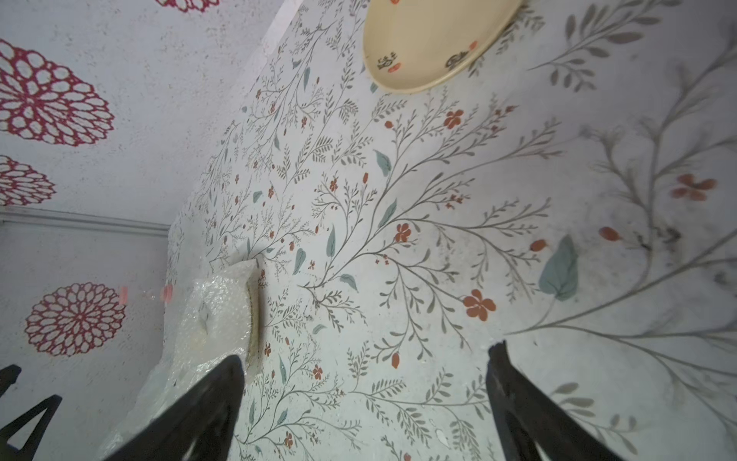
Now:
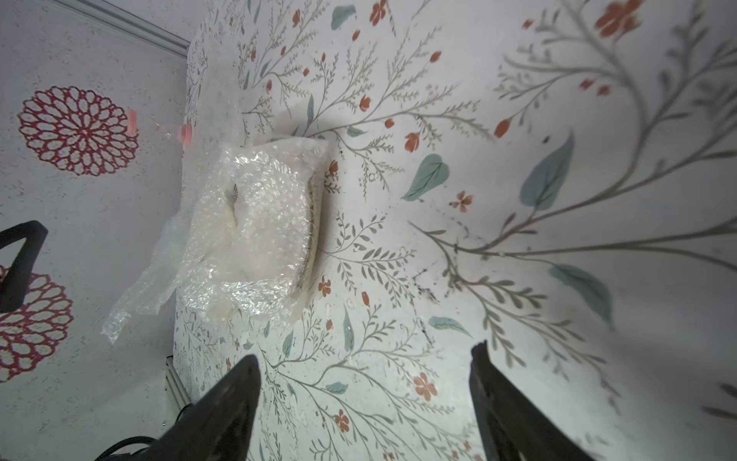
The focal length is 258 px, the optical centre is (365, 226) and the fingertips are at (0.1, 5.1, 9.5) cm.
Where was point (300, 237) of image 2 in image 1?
[246, 319]
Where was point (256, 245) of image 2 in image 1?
[220, 338]
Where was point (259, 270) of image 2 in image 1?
[222, 351]
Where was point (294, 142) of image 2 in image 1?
[237, 265]
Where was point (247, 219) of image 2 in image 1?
[214, 324]
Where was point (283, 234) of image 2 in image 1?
[236, 322]
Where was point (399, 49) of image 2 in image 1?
[280, 206]
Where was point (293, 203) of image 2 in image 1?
[239, 300]
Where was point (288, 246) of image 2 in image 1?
[239, 328]
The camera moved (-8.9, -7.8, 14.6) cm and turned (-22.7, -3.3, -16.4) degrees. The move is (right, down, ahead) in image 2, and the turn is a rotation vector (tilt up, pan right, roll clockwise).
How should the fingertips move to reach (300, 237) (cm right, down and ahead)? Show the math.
Match in image 1: (246, 319)
Lens distortion: small, but non-square pixels can throw off triangulation
Depth: about 20.6 cm
Right of the camera = (x - centre x) * depth / focal length = (300 - 365) * 20.6 / 258 = -5.2 cm
Down from the camera = (y - centre y) * depth / focal length = (237 - 226) * 20.6 / 258 = 0.9 cm
From the fingertips = (right, down, depth) - fingertips = (-5.2, 0.9, 20.6) - (0.1, 5.1, 9.5) = (-5.3, -4.2, 11.1) cm
Would closing now pinch that exact spot? no
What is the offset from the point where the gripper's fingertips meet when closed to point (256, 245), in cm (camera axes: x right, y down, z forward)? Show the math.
Match in image 1: (220, 338)
Lens distortion: small, but non-square pixels can throw off triangulation
Depth: about 22.2 cm
Right of the camera = (x - centre x) * depth / focal length = (256 - 365) * 22.2 / 258 = -9.4 cm
Down from the camera = (y - centre y) * depth / focal length = (245 - 226) * 22.2 / 258 = 1.6 cm
From the fingertips = (right, down, depth) - fingertips = (-9.4, 1.6, 22.2) - (0.1, 5.1, 9.5) = (-9.5, -3.5, 12.7) cm
Would closing now pinch that exact spot? no
